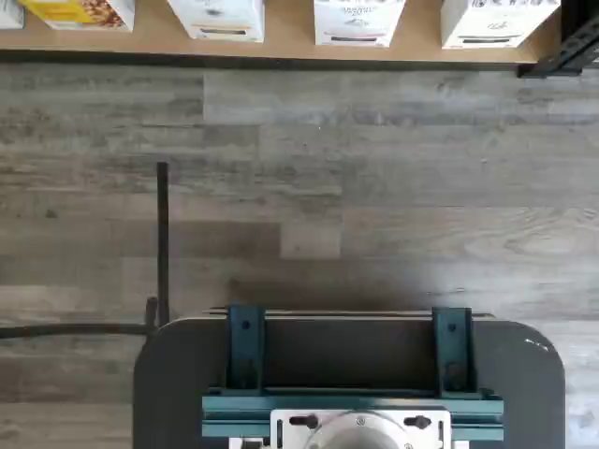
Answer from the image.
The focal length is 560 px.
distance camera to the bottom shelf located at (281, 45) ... 0.925m.
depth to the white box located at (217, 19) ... 0.834m.
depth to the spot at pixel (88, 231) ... 1.003m.
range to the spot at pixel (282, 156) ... 0.994m.
